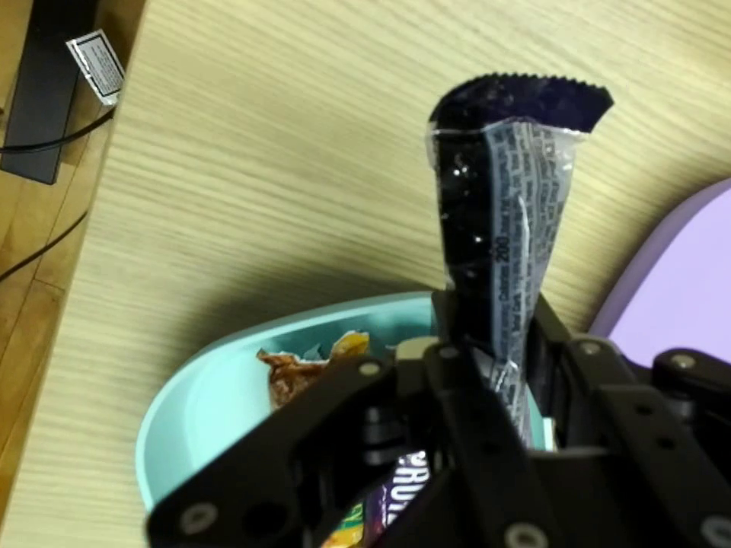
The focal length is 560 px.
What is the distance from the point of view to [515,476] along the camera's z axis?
79 millimetres

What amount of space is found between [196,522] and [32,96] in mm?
882

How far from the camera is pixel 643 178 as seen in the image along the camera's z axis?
0.26 meters

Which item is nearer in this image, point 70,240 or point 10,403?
point 70,240

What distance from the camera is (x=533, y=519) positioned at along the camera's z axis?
7.1 cm

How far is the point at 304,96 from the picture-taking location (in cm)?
22.0

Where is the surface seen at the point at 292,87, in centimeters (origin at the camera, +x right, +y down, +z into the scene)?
(-2.8, -7.3, 21.8)

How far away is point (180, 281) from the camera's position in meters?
0.24

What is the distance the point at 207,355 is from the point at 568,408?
146 millimetres

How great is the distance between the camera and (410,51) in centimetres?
22.0

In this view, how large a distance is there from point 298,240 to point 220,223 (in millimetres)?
33

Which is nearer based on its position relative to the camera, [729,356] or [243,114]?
[243,114]

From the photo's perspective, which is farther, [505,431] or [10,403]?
[10,403]

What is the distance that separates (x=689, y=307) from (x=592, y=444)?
0.22 metres

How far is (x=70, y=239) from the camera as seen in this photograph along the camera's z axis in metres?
0.94

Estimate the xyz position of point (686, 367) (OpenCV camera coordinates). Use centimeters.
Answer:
(6.9, 2.0, 11.7)

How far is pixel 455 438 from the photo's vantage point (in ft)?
0.29
